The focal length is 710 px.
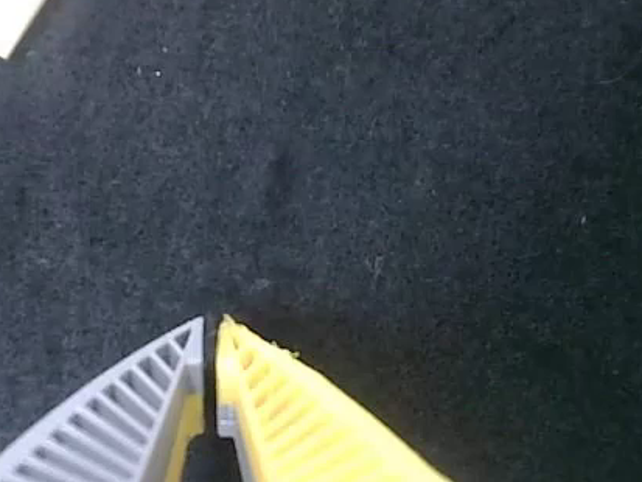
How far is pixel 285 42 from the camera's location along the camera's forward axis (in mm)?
139

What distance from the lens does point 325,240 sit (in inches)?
5.44

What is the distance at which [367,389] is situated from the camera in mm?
138

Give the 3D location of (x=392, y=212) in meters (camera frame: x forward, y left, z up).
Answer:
(0.140, -0.014, 0.006)

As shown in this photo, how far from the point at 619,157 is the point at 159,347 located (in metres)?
0.096

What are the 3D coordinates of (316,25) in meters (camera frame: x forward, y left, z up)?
(0.140, 0.001, 0.043)

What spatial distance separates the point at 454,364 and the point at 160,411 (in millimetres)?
62

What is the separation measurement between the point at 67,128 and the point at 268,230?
0.044 meters

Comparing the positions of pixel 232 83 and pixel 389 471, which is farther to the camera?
pixel 232 83

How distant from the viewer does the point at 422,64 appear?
0.467 ft

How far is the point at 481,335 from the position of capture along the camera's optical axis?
0.141 metres

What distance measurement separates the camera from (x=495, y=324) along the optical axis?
5.56 inches

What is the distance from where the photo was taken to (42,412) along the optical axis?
129 millimetres

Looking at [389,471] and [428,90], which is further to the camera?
[428,90]

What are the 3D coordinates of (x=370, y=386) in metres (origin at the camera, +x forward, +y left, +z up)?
(0.138, -0.009, -0.028)

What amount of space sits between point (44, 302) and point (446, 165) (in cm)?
8.2

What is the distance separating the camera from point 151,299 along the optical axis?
0.133 m

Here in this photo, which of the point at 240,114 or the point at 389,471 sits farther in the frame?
the point at 240,114

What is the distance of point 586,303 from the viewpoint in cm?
14.4

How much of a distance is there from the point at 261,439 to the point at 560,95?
9.1cm
